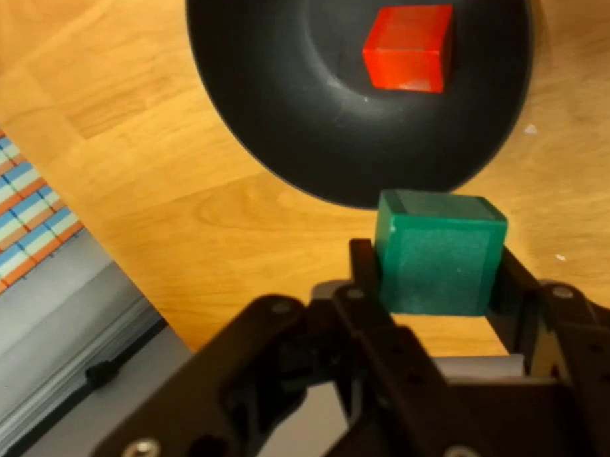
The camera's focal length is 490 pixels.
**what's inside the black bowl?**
A red block is in the black bowl.

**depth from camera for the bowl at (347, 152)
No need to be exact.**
The camera is 31 cm from the bowl at (347, 152).

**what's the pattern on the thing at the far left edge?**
rows of multicolored blocks or stripes

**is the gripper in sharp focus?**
No, the gripper looks dark and somewhat blurry.

